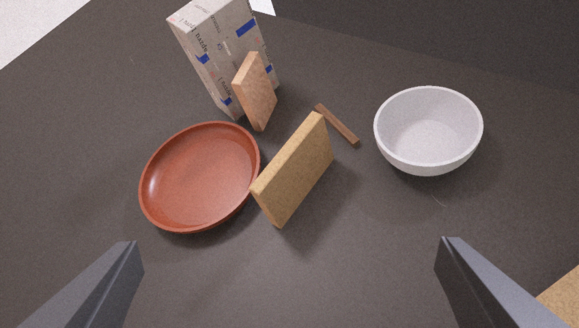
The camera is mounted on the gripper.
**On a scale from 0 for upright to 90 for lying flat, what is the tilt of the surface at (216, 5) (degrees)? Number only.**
89

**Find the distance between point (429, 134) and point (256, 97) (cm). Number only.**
17.4

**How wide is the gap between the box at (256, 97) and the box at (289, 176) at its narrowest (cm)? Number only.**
7.8

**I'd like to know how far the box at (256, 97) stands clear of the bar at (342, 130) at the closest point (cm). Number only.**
4.9

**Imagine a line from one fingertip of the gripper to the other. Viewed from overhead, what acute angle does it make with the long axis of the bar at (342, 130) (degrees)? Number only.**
58

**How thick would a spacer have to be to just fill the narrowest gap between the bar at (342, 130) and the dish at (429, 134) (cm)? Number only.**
2.0

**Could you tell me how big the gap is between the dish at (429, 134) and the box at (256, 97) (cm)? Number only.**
12.2

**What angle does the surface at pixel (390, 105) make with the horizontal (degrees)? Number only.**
83

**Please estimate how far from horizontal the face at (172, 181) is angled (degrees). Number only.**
0

